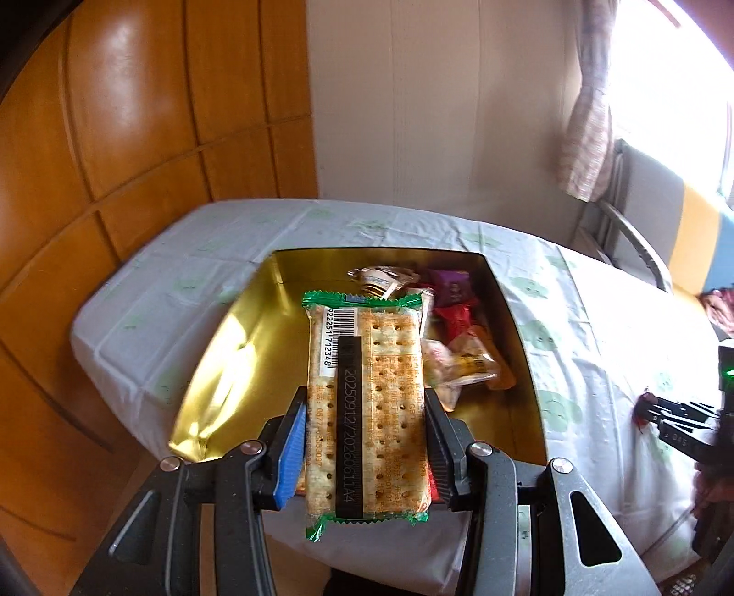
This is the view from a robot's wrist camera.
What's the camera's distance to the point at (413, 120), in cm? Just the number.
104.9

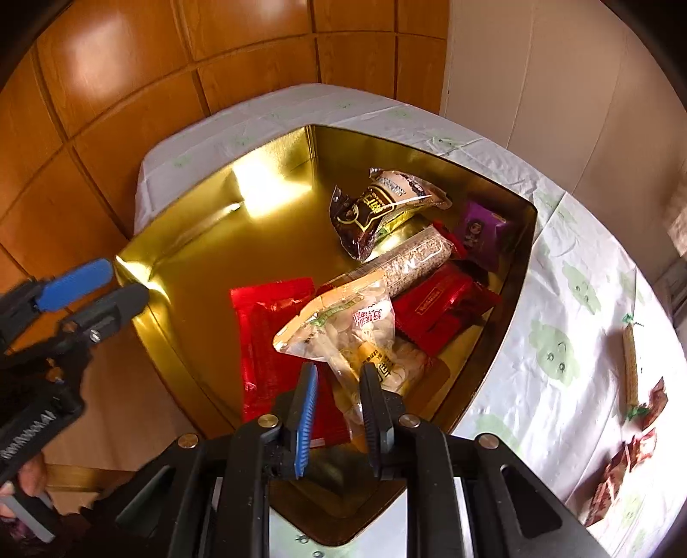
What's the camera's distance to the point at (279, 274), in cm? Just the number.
21.1

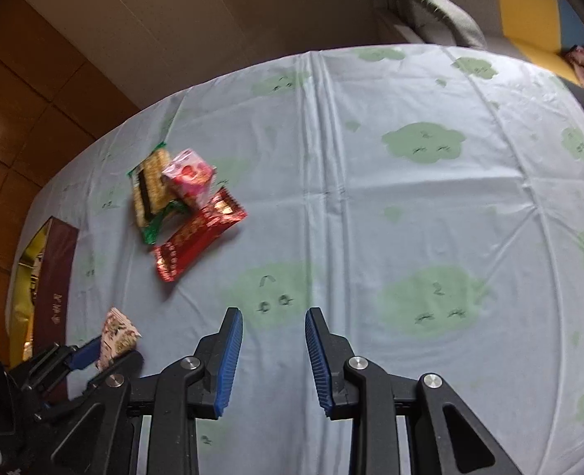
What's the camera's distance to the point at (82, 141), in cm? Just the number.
85.9

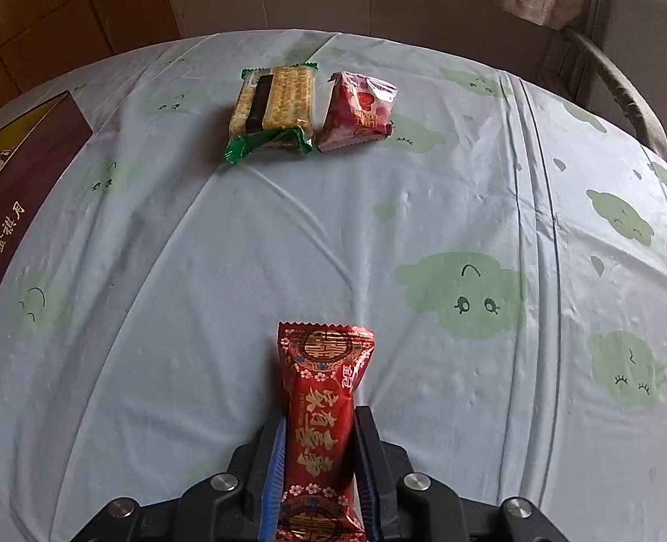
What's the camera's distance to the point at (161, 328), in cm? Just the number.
13.5

